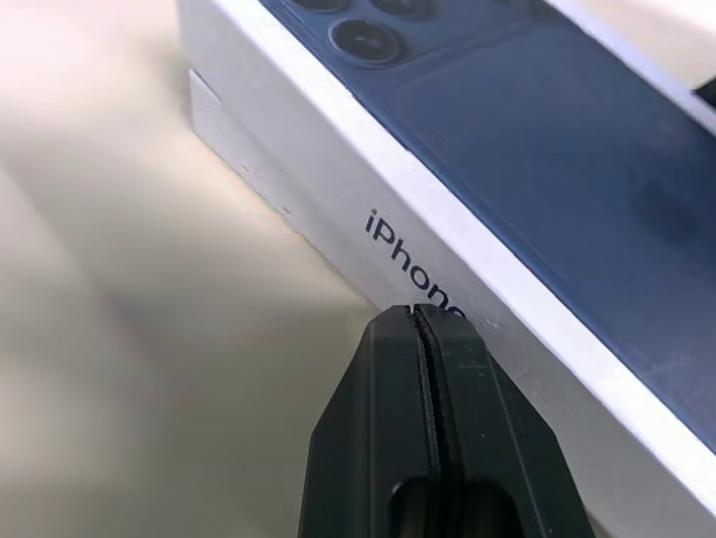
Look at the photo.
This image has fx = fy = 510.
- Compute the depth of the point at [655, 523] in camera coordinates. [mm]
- 79mm
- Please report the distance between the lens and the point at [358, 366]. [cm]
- 7.2cm
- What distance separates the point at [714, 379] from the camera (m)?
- 0.084m
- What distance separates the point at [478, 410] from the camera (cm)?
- 6.4cm
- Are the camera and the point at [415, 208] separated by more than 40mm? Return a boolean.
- true
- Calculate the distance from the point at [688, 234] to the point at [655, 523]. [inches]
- 2.2in
